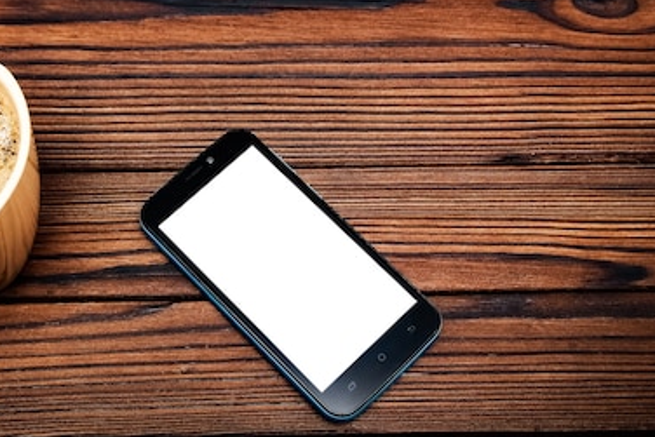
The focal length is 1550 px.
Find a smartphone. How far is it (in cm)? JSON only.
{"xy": [291, 274], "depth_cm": 66.7}
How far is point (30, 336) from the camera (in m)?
0.659
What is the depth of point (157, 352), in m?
0.656
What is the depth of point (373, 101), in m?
0.701
